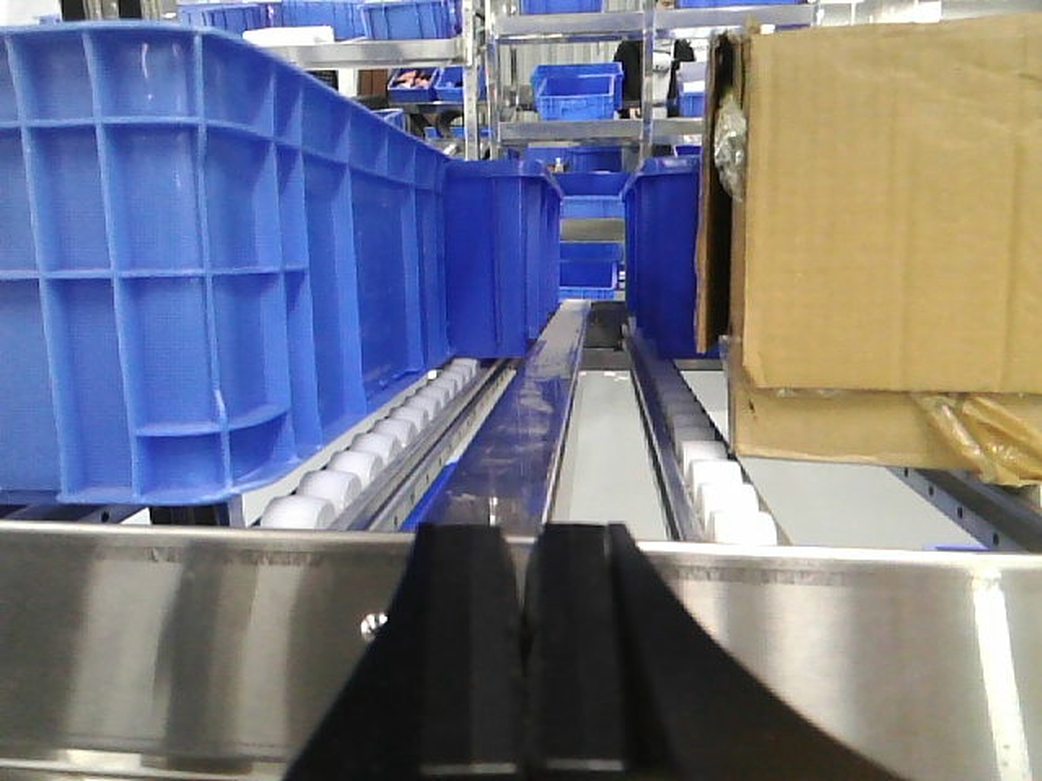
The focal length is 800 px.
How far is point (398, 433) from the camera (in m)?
0.449
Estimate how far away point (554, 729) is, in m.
0.075
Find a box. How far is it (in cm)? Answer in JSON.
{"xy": [880, 210], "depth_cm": 34.4}
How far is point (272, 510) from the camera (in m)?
0.325
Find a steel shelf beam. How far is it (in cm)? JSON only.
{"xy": [178, 635], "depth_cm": 21.8}
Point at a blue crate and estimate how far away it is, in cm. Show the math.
Pixel: (196, 262)
Opposite edges: (224, 34), (224, 498)
Size in the image = 498 - 34 = 464 px
Actual size ≈ 15.9 cm
Depth = focal length · actual size / size in the image = 800 · 15.9 / 464 = 27.4 cm
